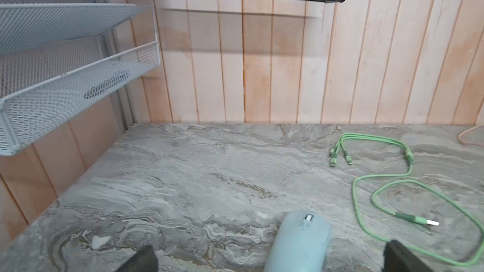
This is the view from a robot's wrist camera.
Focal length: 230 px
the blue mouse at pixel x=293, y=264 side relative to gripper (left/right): Right.
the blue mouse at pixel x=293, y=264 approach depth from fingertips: 7.4 cm.
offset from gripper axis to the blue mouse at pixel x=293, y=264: 2.1 cm to the right and 12.2 cm down.
